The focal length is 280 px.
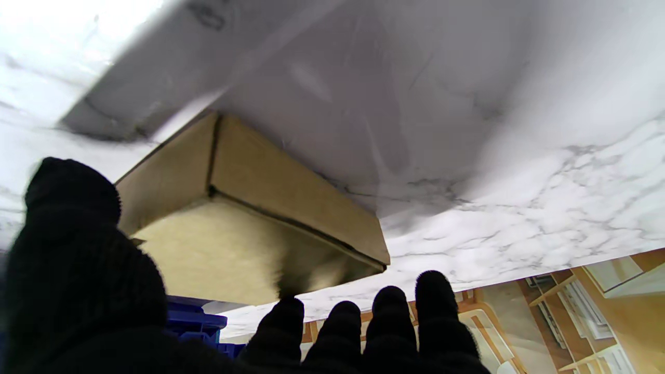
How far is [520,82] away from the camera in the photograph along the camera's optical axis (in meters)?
0.093

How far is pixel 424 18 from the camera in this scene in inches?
2.87

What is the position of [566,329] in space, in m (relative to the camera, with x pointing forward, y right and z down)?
(0.515, 0.441, 0.241)

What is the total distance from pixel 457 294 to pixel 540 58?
616 mm

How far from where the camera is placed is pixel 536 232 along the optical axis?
21.6 cm

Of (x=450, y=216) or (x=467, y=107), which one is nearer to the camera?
(x=467, y=107)

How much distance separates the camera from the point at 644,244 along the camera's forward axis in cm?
27.4

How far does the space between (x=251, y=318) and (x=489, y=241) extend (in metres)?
0.319

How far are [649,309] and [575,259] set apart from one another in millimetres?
400

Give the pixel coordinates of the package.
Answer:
(250, 208)

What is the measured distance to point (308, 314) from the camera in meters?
0.413

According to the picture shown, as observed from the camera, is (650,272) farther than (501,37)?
Yes

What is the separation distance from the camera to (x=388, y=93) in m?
0.092

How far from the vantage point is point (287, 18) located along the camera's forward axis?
0.070m

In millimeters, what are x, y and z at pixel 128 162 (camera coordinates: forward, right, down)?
(108, -76, -14)

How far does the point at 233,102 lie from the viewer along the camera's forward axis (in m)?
0.089

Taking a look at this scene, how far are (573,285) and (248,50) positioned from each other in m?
0.723

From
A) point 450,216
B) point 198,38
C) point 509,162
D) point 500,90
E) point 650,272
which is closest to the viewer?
point 198,38
